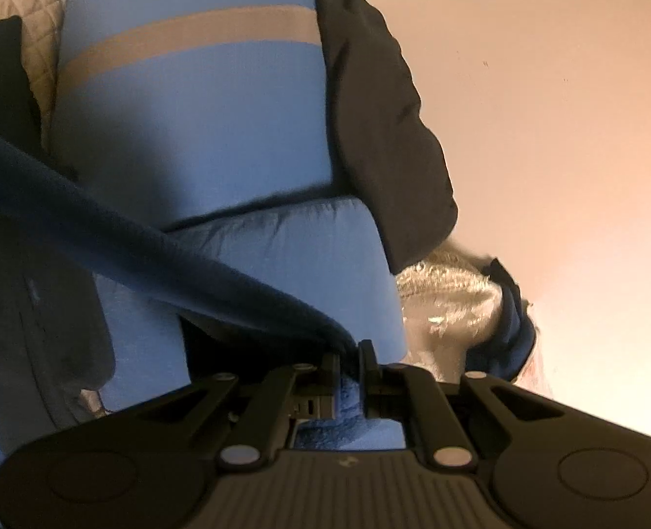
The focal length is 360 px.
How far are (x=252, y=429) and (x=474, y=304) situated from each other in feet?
1.301

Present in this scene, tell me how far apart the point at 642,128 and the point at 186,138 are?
78.3 centimetres

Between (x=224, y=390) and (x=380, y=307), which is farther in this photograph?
(x=380, y=307)

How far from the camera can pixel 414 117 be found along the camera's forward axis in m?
0.420

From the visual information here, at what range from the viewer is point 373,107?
0.359 metres

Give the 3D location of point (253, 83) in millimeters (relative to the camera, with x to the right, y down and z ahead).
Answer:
(-69, -169, 305)

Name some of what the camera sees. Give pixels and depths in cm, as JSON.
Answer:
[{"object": "pale wall", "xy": [592, 128], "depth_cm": 50.4}, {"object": "black garment", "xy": [387, 128], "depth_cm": 37.7}]

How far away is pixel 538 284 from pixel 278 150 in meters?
0.497

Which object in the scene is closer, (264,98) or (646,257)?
(264,98)

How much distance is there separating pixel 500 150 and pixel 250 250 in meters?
0.481

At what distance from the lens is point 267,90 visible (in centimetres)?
31.0

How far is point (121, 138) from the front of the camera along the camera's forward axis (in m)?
0.288

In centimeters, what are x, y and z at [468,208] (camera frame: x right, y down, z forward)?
(24.3, -9.6, 57.9)

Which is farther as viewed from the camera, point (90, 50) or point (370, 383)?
point (90, 50)

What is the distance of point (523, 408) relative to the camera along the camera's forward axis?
72mm

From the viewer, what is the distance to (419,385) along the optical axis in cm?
8.7

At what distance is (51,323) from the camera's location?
0.845ft

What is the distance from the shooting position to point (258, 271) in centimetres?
30.8
